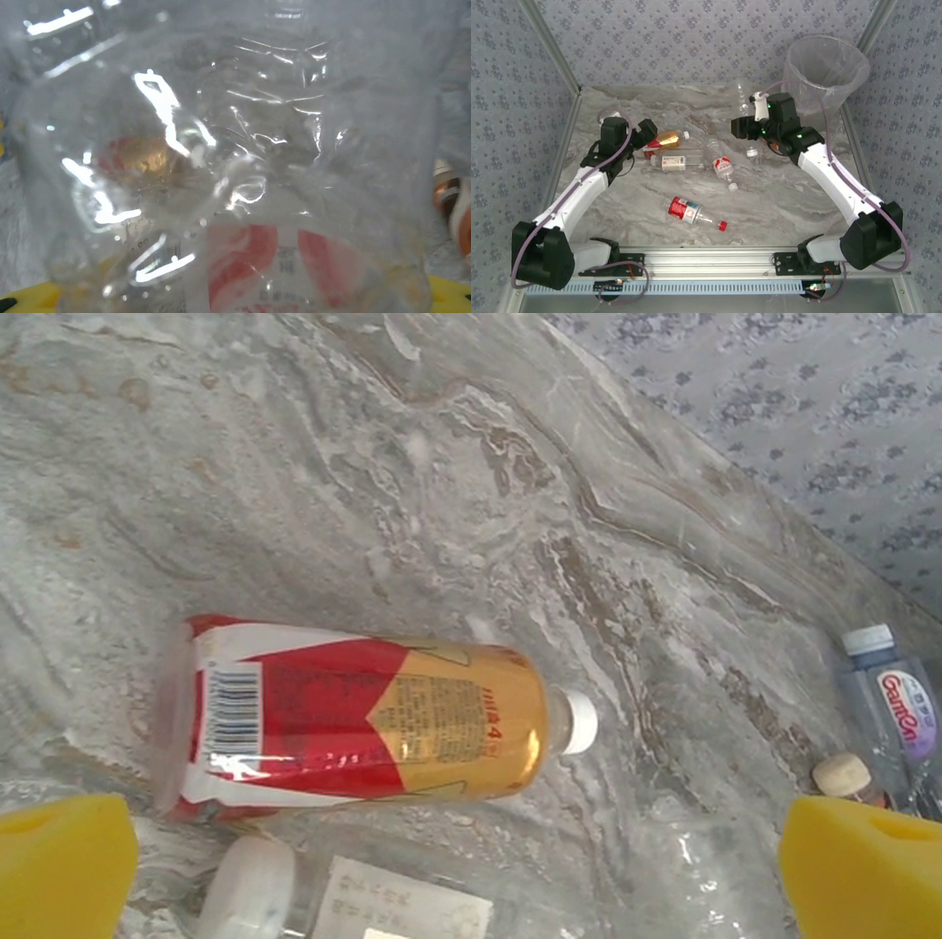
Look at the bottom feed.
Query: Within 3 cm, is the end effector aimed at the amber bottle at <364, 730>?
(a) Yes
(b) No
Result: b
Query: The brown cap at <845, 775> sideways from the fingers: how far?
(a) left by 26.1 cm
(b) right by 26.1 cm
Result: b
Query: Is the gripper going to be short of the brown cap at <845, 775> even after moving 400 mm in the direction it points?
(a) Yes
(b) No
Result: b
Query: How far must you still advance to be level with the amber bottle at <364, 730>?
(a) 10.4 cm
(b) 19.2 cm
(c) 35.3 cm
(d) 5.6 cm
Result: a
